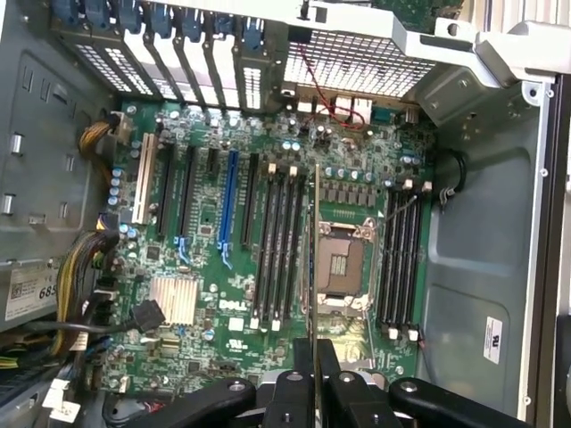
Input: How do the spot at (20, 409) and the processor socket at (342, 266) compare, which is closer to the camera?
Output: The spot at (20, 409) is in front.
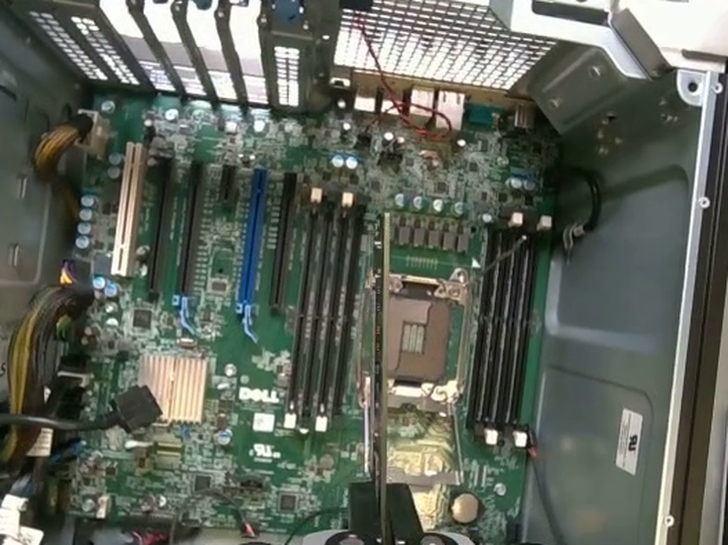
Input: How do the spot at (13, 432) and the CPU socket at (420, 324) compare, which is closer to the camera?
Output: The spot at (13, 432) is in front.
